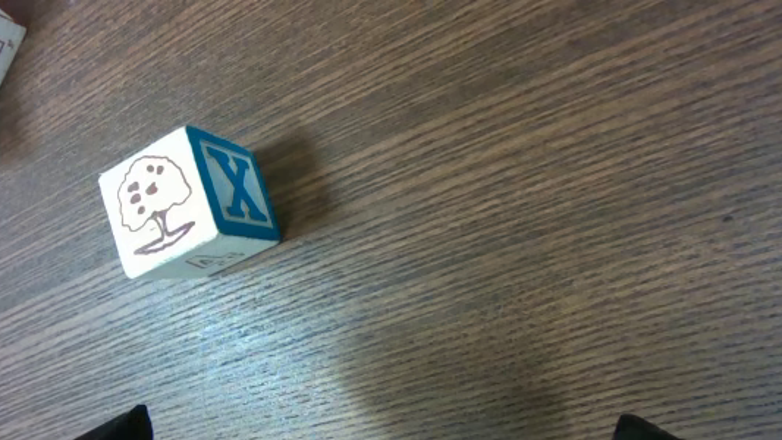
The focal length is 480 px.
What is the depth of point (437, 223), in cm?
12.7
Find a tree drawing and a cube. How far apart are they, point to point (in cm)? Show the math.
Tree drawing: pixel (153, 189), depth: about 11.8 cm
Cube: pixel (185, 197), depth: about 11.6 cm
Difference across the image: about 1.0 cm
Depth difference = 11.8 - 11.6 = 0.2 cm
Distance = sqrt(difference across the image^2 + depth difference^2) = sqrt(1.0^2 + 0.2^2) = 1.0 cm
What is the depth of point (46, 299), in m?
0.17
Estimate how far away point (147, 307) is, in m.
0.16
